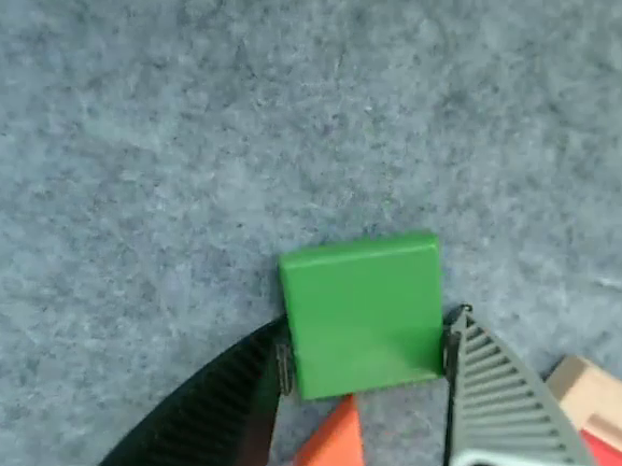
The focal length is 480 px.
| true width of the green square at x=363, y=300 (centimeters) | 3.4 |
